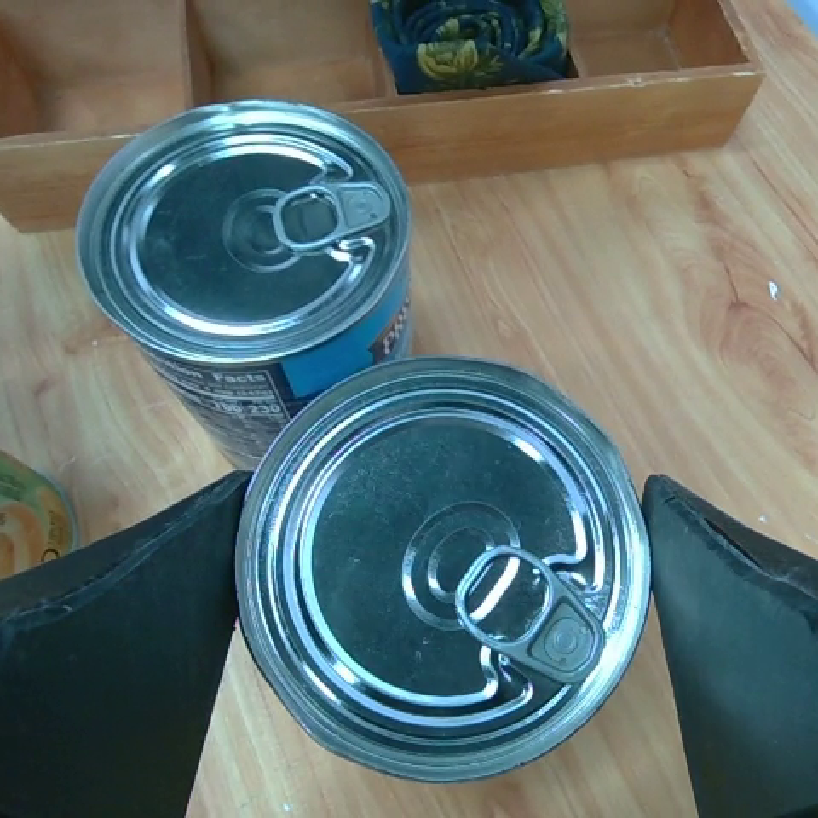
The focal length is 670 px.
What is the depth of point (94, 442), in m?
0.259
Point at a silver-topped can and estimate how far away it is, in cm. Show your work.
Pixel: (247, 225)
Opposite edges: (138, 344), (389, 158)
Size in pixels = √((389 − 138)² + (344 − 158)²) = 312 px
Real size ≈ 8.4 cm
Depth = focal length × real size ÷ size in pixels = 670 × 8.4 ÷ 312 = 18.0 cm
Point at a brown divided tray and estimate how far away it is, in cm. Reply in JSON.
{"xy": [65, 77], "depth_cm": 32.1}
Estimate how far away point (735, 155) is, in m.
0.346
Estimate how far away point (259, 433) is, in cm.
20.0
